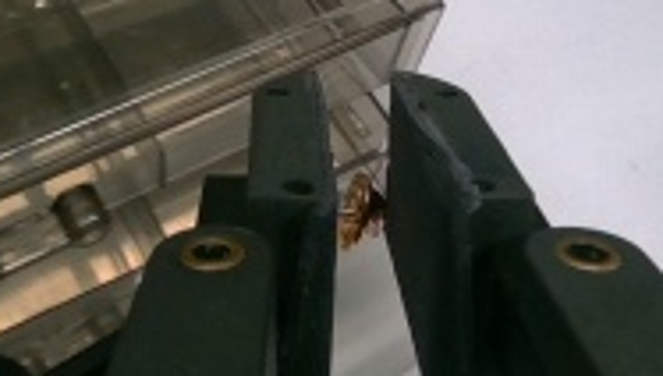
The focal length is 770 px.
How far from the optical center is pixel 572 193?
0.305 meters

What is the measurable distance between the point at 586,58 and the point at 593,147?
1.87 inches

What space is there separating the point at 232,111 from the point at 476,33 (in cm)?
18.5

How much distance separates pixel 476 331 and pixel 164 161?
115mm

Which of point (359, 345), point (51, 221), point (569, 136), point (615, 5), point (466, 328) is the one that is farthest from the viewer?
point (615, 5)

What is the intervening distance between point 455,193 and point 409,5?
0.123 m

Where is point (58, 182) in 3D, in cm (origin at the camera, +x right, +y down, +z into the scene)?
(-6.0, -0.1, 16.6)

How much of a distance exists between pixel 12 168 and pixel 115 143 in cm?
2.2

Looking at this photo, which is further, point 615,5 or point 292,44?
point 615,5

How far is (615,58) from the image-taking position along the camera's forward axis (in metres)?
0.346

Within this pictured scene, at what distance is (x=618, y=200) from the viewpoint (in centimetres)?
30.8

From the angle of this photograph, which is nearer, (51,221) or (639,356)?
(639,356)

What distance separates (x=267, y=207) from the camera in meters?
0.082

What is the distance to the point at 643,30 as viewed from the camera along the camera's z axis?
35.8 cm

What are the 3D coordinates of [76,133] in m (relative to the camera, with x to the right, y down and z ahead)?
(-0.055, -0.012, 0.165)

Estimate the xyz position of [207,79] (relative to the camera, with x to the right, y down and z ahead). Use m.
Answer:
(-0.029, -0.025, 0.176)

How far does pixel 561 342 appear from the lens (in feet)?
0.222

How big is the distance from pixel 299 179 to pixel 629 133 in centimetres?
27.3

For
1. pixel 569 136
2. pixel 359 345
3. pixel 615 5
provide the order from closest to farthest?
1. pixel 359 345
2. pixel 569 136
3. pixel 615 5

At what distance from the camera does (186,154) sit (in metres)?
0.187

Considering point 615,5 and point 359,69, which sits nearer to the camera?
point 359,69

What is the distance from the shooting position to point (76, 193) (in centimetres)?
17.0

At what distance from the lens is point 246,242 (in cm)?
7.6
